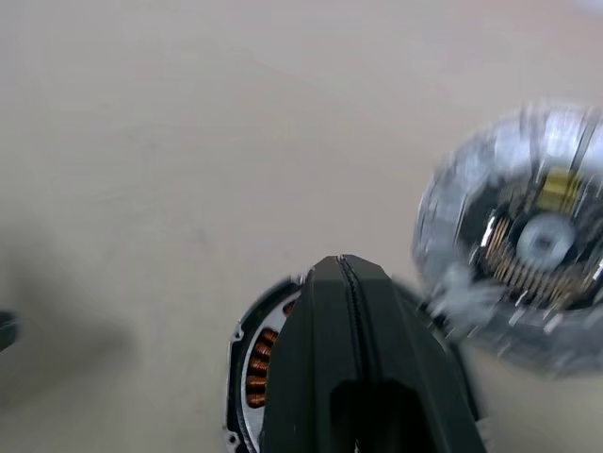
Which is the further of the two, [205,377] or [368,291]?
[205,377]

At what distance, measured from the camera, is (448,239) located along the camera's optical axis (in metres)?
0.15

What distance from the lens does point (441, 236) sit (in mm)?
148

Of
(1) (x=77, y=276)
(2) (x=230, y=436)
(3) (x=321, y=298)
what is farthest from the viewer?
(1) (x=77, y=276)

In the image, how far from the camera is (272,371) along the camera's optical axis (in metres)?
0.06

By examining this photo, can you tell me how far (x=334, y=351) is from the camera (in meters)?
0.06

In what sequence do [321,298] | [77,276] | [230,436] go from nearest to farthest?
[321,298], [230,436], [77,276]

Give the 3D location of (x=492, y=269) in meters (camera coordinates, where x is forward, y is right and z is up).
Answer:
(0.141, 0.075, -0.017)

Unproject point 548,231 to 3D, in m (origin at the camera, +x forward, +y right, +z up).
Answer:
(0.134, 0.093, -0.002)

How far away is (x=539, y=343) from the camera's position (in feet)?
0.43

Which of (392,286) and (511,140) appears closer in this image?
(392,286)

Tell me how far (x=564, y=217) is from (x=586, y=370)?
5.3cm

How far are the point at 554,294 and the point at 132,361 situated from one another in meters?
0.16

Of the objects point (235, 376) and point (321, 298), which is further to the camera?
point (235, 376)

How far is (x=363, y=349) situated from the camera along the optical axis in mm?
63

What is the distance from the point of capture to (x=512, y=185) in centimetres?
13.7

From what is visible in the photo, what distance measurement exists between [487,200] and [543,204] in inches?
0.73

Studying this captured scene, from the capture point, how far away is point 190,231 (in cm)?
19.0

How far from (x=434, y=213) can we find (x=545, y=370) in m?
0.07

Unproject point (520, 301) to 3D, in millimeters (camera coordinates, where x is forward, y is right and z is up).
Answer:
(136, 83, -28)

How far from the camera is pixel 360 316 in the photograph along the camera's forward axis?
6.8 centimetres

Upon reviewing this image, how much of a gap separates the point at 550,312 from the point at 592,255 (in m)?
0.02
